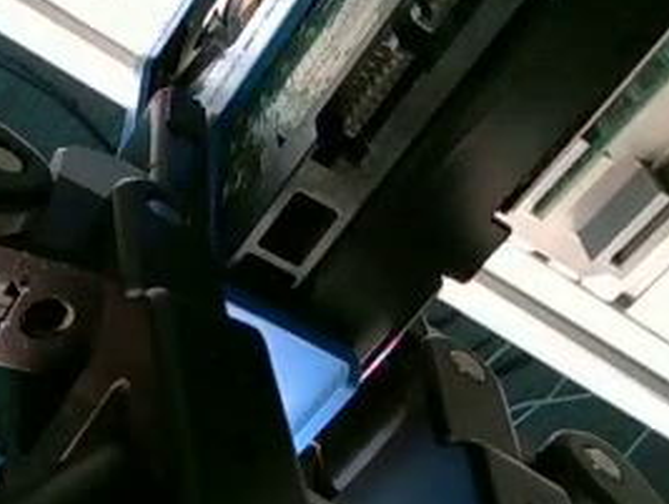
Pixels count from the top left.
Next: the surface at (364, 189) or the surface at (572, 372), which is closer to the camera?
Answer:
The surface at (364, 189).
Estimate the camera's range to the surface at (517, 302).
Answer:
0.426 meters.
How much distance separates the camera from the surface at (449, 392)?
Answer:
0.124 meters.
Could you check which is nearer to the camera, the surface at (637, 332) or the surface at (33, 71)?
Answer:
The surface at (637, 332).
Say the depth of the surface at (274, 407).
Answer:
0.092 meters.
